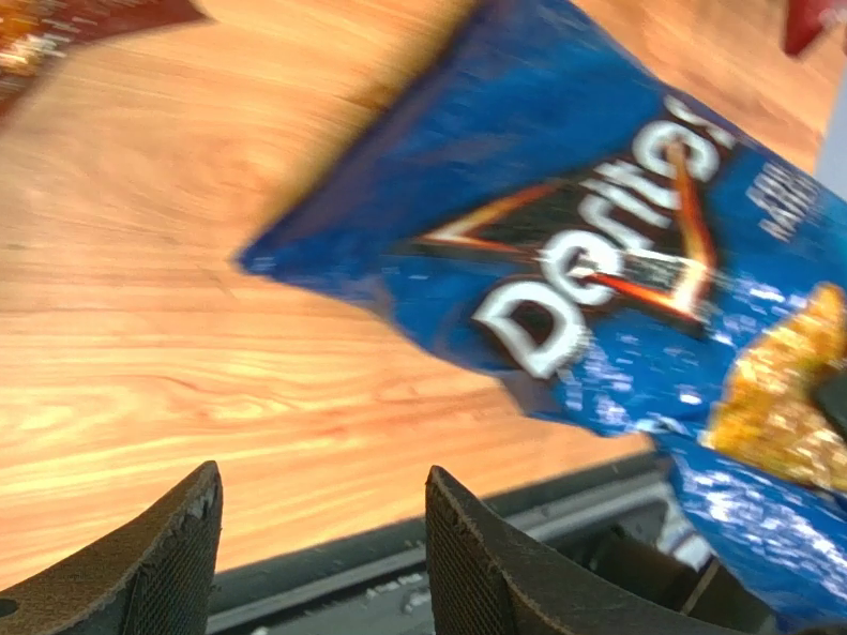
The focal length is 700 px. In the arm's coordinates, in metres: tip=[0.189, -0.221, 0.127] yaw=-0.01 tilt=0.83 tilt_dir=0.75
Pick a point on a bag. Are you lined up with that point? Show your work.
Bag: pixel (560, 223)
Going straight down, the gripper lands at: (103, 353)
Gap right in the picture ≈ 0.130 m
Gap up in the picture ≈ 0.043 m
Picture right, in the arm's axes = (cos(yaw), sin(yaw)) = (cos(-0.01), sin(-0.01)) = (1.000, -0.010)
Picture up, in the arm's axes = (-sin(yaw), cos(yaw)) = (0.010, 1.000)
Move = gap right × picture right + gap up × picture up = 0.130 × (1.000, -0.010) + 0.043 × (0.010, 1.000) = (0.130, 0.042) m
Target = tip + move = (0.189, -0.221) + (0.130, 0.042) = (0.319, -0.179) m
Length of the move = √(0.130² + 0.042²) = 0.137 m
Lined up (within 0.02 m)? 0.137 ≥ 0.02, so no
